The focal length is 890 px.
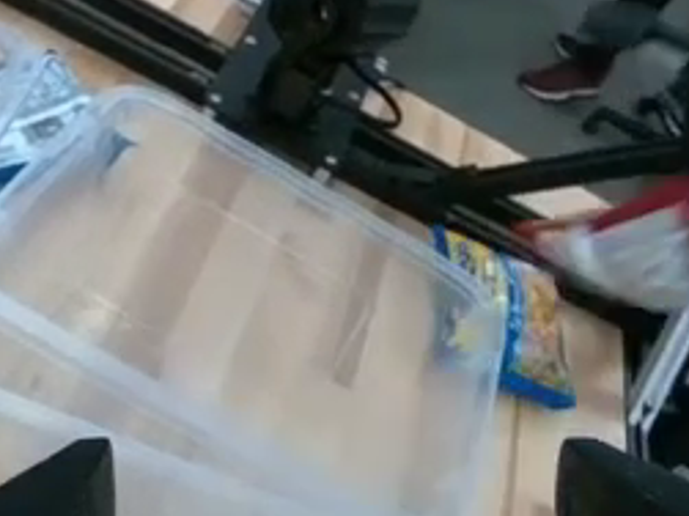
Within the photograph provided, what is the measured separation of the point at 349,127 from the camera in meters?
0.795

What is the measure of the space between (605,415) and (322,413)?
27.9cm

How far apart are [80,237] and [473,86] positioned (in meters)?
2.390

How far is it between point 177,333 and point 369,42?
0.877ft

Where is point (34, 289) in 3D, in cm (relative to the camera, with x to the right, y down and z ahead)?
(-19.8, 2.0, 54.9)

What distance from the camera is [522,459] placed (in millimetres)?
674

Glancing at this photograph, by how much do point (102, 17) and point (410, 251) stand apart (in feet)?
1.300

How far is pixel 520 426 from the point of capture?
69.6 cm

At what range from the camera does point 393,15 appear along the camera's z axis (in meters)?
0.684

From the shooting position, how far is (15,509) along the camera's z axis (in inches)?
3.13

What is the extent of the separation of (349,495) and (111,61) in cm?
49.0

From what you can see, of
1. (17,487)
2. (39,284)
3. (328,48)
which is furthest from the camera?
(328,48)

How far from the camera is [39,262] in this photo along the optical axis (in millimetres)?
566

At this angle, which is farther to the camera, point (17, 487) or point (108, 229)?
point (108, 229)

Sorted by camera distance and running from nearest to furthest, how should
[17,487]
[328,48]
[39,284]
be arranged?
[17,487], [39,284], [328,48]

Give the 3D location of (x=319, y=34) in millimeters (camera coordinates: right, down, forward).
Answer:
(-21, -168, 686)

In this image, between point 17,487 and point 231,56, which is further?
point 231,56

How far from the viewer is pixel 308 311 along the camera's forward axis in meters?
0.660

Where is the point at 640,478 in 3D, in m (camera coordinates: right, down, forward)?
(0.031, 0.023, 0.094)

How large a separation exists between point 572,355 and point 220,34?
432mm

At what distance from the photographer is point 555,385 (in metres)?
0.714

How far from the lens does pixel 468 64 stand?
2941 millimetres
